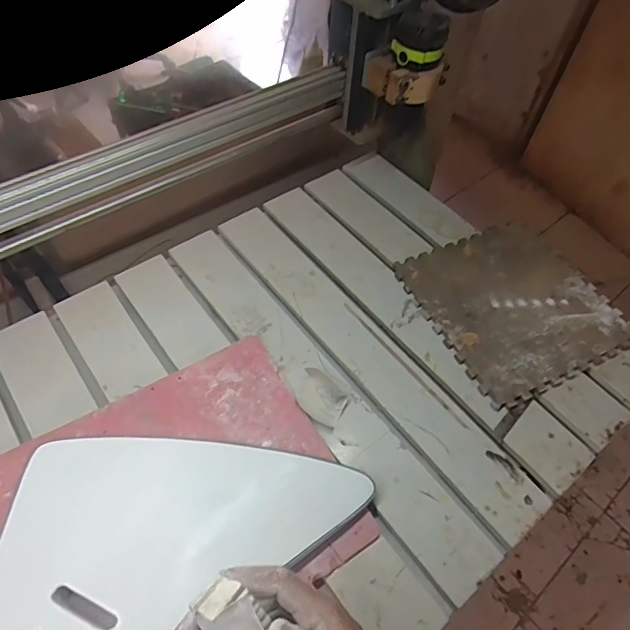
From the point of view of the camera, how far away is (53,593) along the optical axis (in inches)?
18.99

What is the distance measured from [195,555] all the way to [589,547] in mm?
1268

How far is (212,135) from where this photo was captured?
0.73m

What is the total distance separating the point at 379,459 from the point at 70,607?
0.39 m

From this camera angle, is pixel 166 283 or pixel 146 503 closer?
pixel 146 503

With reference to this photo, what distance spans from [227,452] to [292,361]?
18.8cm

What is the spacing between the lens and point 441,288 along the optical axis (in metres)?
0.79

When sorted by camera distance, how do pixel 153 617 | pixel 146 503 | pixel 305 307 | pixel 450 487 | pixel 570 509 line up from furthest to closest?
pixel 570 509 > pixel 305 307 > pixel 450 487 > pixel 146 503 > pixel 153 617

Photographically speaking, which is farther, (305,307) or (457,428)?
(305,307)

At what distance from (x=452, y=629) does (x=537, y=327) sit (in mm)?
912

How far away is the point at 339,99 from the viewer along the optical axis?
0.82m

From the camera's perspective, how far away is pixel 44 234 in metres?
0.65

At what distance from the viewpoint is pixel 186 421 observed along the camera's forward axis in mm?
634

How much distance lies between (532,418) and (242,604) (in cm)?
51.8

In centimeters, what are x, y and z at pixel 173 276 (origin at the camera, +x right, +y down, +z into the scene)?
(-24.3, -6.6, 79.5)

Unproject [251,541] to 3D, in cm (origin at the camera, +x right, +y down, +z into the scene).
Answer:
(-7.4, 26.2, 53.3)

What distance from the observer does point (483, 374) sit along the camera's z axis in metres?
0.71

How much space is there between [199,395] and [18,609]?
0.981 feet

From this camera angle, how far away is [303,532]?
1.777 ft

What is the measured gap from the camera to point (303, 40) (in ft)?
3.17

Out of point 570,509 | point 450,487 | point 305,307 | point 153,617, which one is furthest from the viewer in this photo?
point 570,509

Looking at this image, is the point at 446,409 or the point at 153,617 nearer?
the point at 153,617

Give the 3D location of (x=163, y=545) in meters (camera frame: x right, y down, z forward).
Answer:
(-0.170, 0.258, 0.515)
